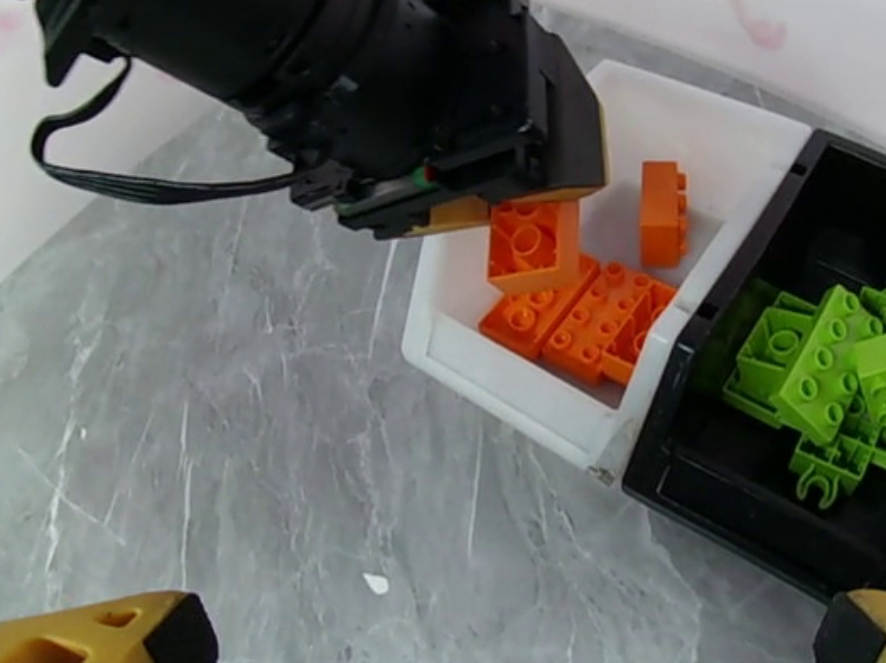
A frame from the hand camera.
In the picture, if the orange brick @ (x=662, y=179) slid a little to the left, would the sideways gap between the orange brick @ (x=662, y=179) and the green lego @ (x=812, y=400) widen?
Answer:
yes
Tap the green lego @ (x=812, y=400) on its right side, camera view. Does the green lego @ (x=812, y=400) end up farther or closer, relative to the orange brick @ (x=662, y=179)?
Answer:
closer
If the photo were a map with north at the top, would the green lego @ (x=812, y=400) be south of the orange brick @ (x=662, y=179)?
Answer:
yes
